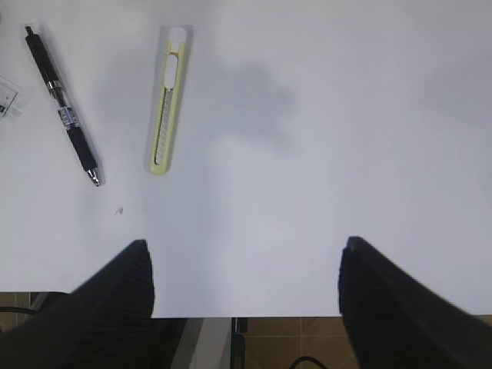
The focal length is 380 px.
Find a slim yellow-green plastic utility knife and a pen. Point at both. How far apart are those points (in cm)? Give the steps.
Slim yellow-green plastic utility knife: at (171, 84), depth ≈ 32.0 cm
Pen: at (38, 50), depth ≈ 31.8 cm
Gap in the image plane ≈ 11.4 cm
Depth gap = 32.0 - 31.8 = 0.2 cm
Total distance = √(gap in the image plane² + depth gap²) = √(11.4² + 0.2²) = 11.4 cm
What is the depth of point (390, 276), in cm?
9.1
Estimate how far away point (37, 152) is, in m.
0.334
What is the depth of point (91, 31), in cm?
33.0
